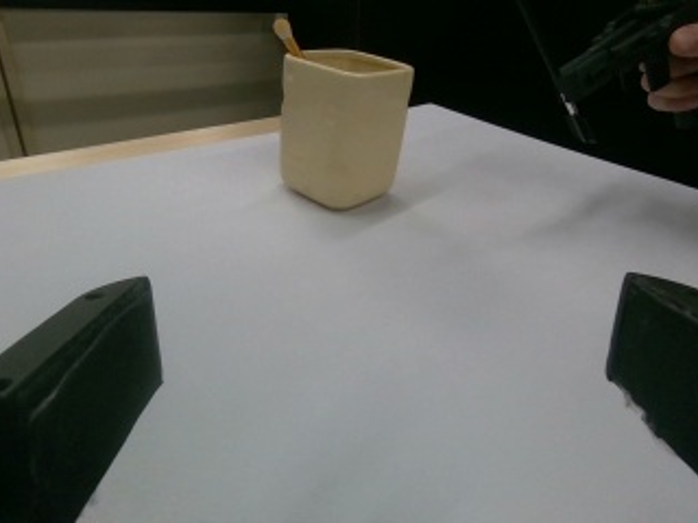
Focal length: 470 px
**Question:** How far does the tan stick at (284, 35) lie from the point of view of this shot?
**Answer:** Somewhere near 350 mm.

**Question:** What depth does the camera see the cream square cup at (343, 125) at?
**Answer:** Around 344 mm.

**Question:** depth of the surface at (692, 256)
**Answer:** The depth is 397 mm.

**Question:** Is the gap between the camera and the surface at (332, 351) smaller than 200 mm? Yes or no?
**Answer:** No.

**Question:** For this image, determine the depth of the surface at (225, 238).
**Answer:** The surface at (225, 238) sits about 334 mm away.

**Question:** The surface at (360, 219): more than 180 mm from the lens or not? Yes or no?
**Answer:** Yes.

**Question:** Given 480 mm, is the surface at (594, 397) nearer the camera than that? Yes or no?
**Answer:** Yes.

